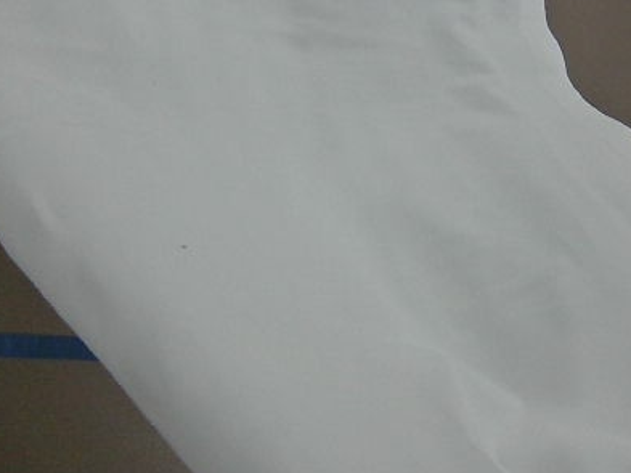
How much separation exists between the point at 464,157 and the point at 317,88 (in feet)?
0.285

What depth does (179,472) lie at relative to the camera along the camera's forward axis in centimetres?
36.1

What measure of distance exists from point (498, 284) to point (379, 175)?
0.078 meters

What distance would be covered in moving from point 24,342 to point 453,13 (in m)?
0.270

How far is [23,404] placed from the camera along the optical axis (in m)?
0.323

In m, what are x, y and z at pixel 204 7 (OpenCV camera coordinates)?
(-0.050, -0.103, 0.333)

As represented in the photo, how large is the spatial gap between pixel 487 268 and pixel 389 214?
0.178 feet

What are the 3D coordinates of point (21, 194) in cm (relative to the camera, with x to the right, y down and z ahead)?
(-10.5, -1.5, 27.4)

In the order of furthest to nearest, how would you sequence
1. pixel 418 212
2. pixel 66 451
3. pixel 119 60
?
1. pixel 418 212
2. pixel 66 451
3. pixel 119 60

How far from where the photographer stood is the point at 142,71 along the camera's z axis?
0.313 m

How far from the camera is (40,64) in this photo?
0.961 ft

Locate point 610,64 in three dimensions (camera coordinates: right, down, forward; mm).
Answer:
(197, -114, 480)

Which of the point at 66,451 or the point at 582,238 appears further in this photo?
the point at 582,238

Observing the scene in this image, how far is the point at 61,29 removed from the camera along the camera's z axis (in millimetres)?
299

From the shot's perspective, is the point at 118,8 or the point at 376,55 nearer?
the point at 118,8

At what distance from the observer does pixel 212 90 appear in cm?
33.0

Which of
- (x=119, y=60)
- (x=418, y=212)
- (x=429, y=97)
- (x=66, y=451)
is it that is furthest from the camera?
(x=429, y=97)

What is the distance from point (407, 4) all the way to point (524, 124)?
93 mm

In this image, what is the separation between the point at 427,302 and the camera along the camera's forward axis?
34.1cm

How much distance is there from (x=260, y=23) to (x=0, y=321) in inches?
6.76

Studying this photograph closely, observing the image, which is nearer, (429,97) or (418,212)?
(418,212)

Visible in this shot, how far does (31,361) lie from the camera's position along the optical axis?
0.322 metres

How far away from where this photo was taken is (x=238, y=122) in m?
0.333
